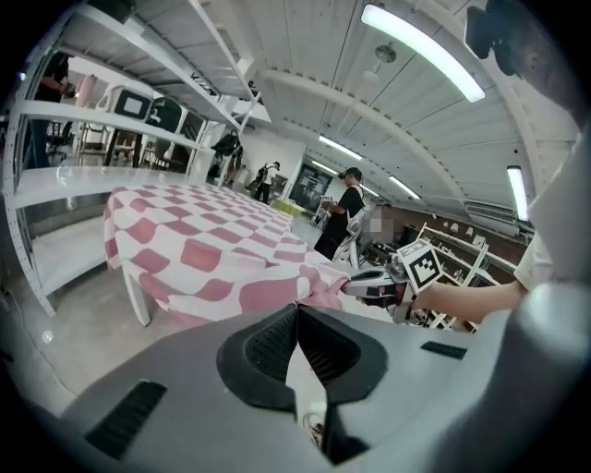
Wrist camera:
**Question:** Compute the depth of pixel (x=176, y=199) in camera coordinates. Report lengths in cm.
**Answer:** About 40.7 centimetres.

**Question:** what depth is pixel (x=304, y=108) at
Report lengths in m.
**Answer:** About 2.578 metres.

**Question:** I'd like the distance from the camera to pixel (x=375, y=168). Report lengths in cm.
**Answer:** About 377.4 centimetres.

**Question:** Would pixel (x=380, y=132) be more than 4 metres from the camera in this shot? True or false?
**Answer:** False.

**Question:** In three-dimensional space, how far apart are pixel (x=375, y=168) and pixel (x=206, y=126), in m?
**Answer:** About 4.439 metres.

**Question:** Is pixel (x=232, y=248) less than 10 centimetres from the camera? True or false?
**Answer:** False.

